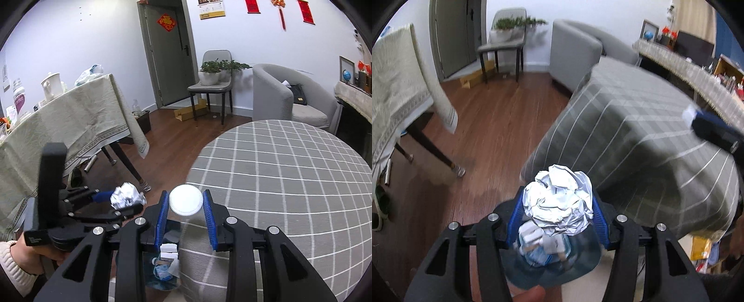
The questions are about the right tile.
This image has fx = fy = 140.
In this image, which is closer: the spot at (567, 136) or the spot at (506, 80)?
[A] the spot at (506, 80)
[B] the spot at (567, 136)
[B] the spot at (567, 136)
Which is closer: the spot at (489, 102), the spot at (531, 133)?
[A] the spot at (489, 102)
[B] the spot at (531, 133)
[B] the spot at (531, 133)
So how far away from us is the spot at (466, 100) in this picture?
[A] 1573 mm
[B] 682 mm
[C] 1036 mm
[C] 1036 mm
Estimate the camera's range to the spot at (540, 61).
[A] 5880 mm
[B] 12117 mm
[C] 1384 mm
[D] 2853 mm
[C] 1384 mm
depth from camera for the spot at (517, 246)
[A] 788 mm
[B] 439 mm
[B] 439 mm
